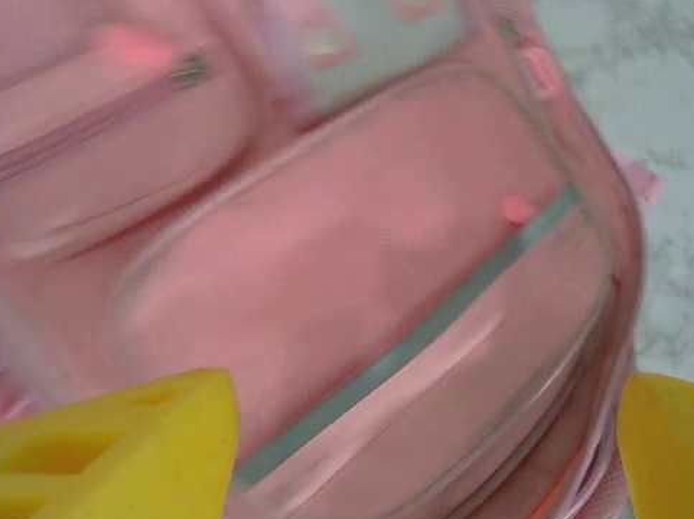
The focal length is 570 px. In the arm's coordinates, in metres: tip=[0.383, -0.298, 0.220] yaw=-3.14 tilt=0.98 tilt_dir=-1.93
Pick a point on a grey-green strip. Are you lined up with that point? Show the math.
Grey-green strip: at (286, 444)
Where the gripper would land if lowered vertically: (262, 421)
Gap right in the image ≈ 0.010 m
Gap up in the image ≈ -0.008 m
Image right, in the arm's axes = (cos(yaw), sin(yaw)) = (cos(-3.14), sin(-3.14)) = (-1.000, -0.002)
Image up, in the arm's axes = (-sin(yaw), cos(yaw)) = (0.002, -1.000)
Move = gap right * image right + gap up * image up = 0.010 * (-1.000, -0.002) + (-0.008) * (0.002, -1.000) = (-0.010, 0.008) m
New position = tip + move = (0.383, -0.298) + (-0.010, 0.008) = (0.373, -0.290) m
Distance to move = sqrt((-0.010)^2 + 0.008^2) = 0.013 m
Lined up (within 0.02 m)? 0.013 < 0.02, so yes
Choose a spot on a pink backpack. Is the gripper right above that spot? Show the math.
Pink backpack: at (283, 147)
Where the gripper would land if lowered vertically: (262, 421)
Gap right in the image ≈ -0.002 m
Gap up in the image ≈ 0.114 m
Image right, in the arm's axes = (cos(yaw), sin(yaw)) = (cos(-3.14), sin(-3.14)) = (-1.000, -0.002)
Image up, in the arm's axes = (-sin(yaw), cos(yaw)) = (0.002, -1.000)
Move = gap right * image right + gap up * image up = -0.002 * (-1.000, -0.002) + 0.114 * (0.002, -1.000) = (0.002, -0.114) m
New position = tip + move = (0.383, -0.298) + (0.002, -0.114) = (0.385, -0.412) m
Distance to move = sqrt(0.002^2 + (-0.114)^2) = 0.114 m
Lined up (within 0.02 m)? 0.114 >= 0.02, so no
